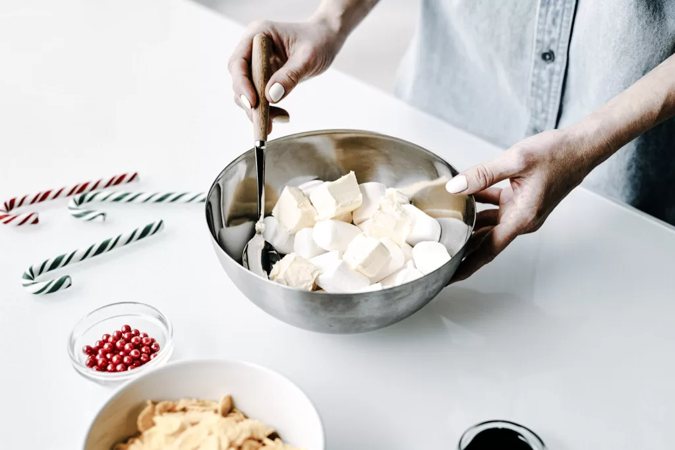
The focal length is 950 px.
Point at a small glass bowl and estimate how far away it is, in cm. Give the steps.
Pixel: (111, 325)
Endpoints: (68, 350), (172, 326)
Apparent span = √((172 − 68)² + (350 − 326)²) = 107 px
Actual span ≈ 8.9 cm
Depth = focal length × actual span ÷ apparent span = 950 × 8.9 ÷ 107 = 79.0 cm
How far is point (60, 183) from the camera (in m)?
0.946
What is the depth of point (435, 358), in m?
0.775
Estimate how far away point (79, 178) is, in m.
0.953
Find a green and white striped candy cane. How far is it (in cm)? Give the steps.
Pixel: (80, 257)
Endpoints: (24, 286), (163, 221)
Apparent span = √((163 − 24)² + (286 − 221)²) = 153 px
Actual span ≈ 13.7 cm
Depth = focal length × actual span ÷ apparent span = 950 × 13.7 ÷ 153 = 85.1 cm
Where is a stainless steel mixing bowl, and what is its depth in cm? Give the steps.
Pixel: (323, 166)
Endpoints: (205, 204), (465, 245)
Apparent span = √((465 − 205)² + (245 − 204)²) = 263 px
Actual span ≈ 23.0 cm
Depth = focal length × actual span ÷ apparent span = 950 × 23.0 ÷ 263 = 83.1 cm
